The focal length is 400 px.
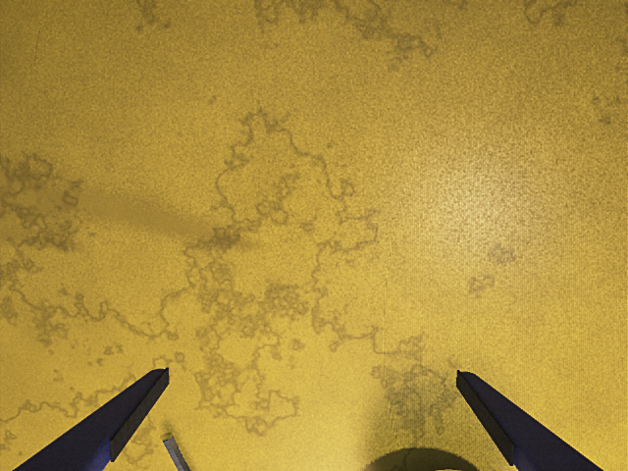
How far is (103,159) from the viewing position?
0.613 feet

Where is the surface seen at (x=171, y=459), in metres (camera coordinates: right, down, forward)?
(-0.078, 0.122, 0.216)

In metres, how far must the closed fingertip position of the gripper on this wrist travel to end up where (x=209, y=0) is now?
0.166

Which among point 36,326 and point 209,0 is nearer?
point 209,0

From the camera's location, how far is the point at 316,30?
6.99 inches

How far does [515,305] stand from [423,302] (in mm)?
47

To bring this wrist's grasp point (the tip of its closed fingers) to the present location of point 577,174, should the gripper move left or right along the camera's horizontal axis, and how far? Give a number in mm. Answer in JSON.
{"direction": "right", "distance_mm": 127}

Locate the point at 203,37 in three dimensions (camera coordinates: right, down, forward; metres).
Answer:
(-0.049, -0.089, 0.178)

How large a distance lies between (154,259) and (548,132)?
0.199 metres

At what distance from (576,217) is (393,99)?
0.351 ft

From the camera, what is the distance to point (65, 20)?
0.576 feet

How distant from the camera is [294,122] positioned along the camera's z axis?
0.605ft

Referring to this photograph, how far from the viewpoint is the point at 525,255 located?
0.647ft

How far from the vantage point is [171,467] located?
21.7 cm

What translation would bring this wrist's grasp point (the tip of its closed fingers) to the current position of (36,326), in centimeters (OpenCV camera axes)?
(-14.1, 1.2, 10.6)

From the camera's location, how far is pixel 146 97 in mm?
182

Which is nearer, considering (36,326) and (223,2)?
(223,2)

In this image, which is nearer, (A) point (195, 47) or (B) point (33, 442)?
(A) point (195, 47)

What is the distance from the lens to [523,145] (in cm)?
18.8

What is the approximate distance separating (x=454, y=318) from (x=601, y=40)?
14.5cm

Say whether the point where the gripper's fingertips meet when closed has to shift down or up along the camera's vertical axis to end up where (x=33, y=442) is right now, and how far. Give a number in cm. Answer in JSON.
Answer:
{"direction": "down", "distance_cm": 7.7}

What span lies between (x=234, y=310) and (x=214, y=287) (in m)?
0.015

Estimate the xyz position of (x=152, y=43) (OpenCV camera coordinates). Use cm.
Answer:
(-7.2, -8.6, 17.8)

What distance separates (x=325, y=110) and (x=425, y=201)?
6.5 cm

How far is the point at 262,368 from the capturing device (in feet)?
0.678
